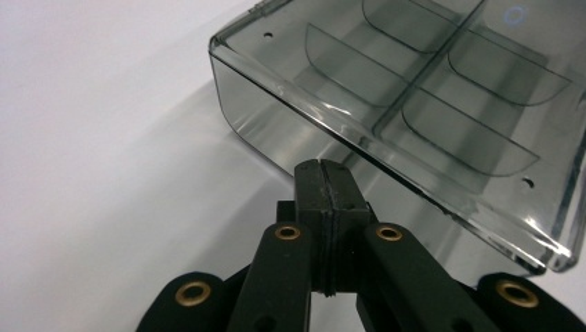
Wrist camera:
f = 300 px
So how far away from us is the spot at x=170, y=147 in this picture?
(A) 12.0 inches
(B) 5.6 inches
B

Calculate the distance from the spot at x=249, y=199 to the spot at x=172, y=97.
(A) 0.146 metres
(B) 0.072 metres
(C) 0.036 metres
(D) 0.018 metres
B

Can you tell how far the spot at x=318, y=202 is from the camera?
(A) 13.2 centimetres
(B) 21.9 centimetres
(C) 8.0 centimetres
C

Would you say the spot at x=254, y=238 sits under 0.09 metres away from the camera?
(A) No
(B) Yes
A

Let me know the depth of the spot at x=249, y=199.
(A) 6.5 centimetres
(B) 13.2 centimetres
B

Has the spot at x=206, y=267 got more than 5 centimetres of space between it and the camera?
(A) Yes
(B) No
A

